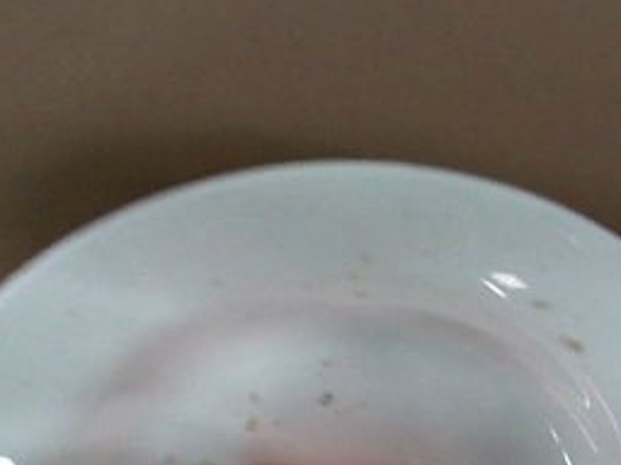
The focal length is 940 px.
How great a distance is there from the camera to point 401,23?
0.225 m

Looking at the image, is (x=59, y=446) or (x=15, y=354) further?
(x=59, y=446)

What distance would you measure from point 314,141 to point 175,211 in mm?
45

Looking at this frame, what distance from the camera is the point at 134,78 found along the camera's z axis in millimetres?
228

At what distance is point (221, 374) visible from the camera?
0.247 metres

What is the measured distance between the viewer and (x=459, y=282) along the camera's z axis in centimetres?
23.1

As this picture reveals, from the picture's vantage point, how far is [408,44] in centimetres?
22.6

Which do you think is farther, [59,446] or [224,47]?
[59,446]

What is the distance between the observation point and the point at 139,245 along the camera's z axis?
0.213m

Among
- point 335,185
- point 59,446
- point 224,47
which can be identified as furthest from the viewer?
point 59,446

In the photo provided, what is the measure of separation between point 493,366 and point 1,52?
14.6 centimetres

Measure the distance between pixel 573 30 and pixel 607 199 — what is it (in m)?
0.045

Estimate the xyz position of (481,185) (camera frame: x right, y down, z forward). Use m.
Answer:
(0.038, -0.011, 0.206)

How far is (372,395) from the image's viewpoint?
252 mm

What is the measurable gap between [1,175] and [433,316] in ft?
0.368

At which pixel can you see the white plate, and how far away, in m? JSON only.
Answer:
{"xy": [42, 354], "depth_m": 0.228}

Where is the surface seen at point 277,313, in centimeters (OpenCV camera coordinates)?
(-0.8, 2.0, 23.9)

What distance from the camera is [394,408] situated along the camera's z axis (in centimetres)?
25.3
